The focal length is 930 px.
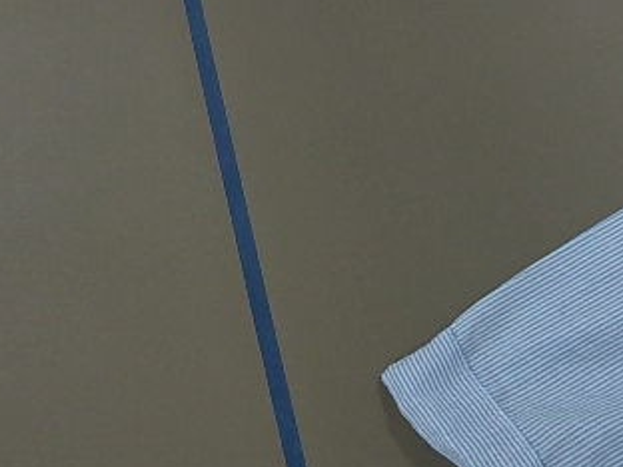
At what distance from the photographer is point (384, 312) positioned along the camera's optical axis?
490mm

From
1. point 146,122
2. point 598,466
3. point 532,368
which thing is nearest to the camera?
point 598,466

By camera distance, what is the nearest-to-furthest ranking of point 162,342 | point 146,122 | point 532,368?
point 532,368 → point 162,342 → point 146,122

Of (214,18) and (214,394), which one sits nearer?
(214,394)

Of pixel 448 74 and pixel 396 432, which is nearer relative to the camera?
pixel 396 432

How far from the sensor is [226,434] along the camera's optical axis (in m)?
0.489

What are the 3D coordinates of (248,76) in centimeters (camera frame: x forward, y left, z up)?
(53.7, 3.6, 9.0)

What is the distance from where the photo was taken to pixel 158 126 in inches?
21.22

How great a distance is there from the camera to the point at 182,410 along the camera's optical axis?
496 mm

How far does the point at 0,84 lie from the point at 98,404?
20.1 centimetres

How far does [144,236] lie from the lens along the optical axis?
524 millimetres

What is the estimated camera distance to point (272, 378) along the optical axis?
19.36 inches

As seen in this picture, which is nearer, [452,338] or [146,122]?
[452,338]

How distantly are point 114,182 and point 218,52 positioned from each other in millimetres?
95

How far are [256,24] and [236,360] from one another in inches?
7.66

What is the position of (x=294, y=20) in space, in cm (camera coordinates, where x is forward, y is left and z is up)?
(54.1, 1.0, 12.3)

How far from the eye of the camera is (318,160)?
517 mm

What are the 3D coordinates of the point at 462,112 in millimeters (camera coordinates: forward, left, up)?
(509, -83, 67)

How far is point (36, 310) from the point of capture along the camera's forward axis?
0.524 meters

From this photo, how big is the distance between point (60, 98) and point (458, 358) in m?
0.275

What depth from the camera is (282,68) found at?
0.534 m

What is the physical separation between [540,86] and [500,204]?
0.071 meters

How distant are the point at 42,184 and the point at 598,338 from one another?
319mm
